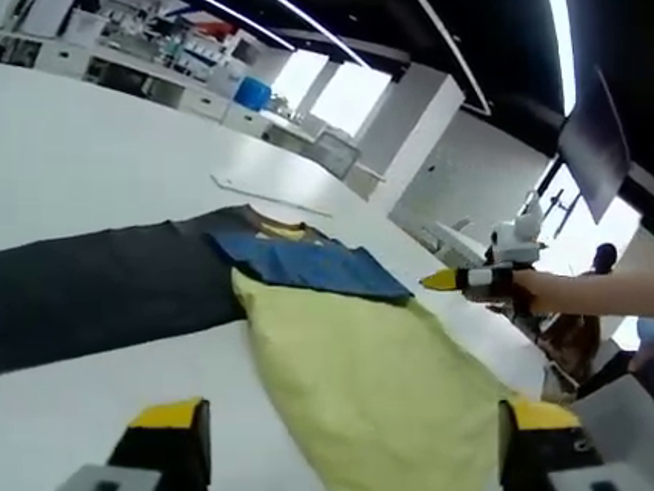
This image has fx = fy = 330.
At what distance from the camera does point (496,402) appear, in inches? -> Somewhere near 14.0 inches.
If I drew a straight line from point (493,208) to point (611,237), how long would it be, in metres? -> They're about 2.012 metres apart.
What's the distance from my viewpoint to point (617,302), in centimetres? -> The camera is 33.1 centimetres from point (617,302).
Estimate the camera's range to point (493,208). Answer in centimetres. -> Somewhere near 469.6 centimetres.
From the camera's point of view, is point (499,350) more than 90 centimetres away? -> nope
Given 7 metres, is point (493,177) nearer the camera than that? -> yep
